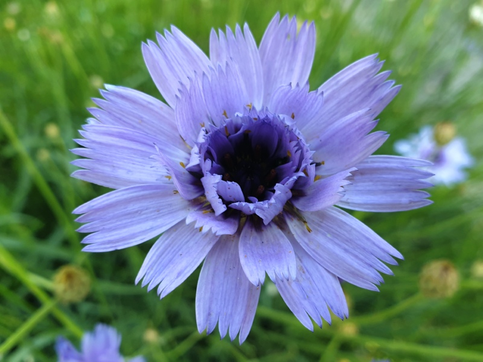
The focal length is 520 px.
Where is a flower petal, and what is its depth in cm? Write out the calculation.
Pixel: (130, 215)
Edge pixels: (78, 230), (188, 202)
Size in pixels = √((188 - 78)² + (230 - 202)²) = 114 px
Actual size ≈ 1.4 cm
Depth = focal length · actual size / size in pixels = 520 · 1.4 / 114 = 6.4 cm
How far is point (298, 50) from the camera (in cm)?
7.3
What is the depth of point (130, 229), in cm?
6.5
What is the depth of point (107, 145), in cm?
6.6
